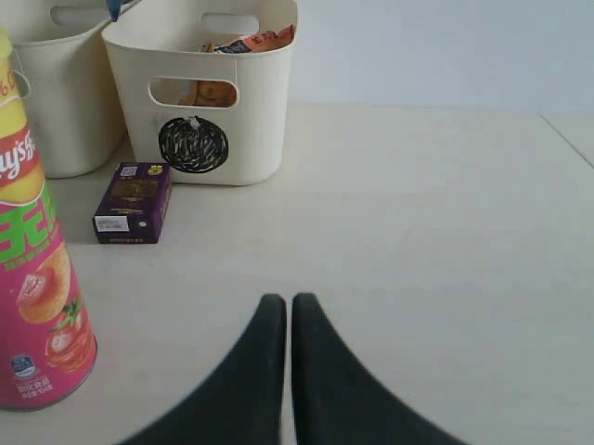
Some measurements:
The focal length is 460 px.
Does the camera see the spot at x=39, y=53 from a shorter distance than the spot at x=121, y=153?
Yes

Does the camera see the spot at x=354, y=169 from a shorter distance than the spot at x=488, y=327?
No

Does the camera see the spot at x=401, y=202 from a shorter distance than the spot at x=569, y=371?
No

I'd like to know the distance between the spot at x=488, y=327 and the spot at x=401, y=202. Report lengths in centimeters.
Estimated: 16 centimeters.

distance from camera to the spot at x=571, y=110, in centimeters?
I'd say 66 centimeters.

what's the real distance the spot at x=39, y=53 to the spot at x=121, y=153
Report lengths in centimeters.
Somewhere around 15 centimeters.

